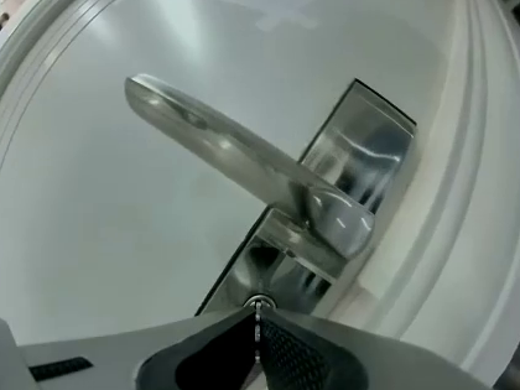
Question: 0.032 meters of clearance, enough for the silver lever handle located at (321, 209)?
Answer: Yes.

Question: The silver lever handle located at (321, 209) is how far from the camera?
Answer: Around 65 millimeters.

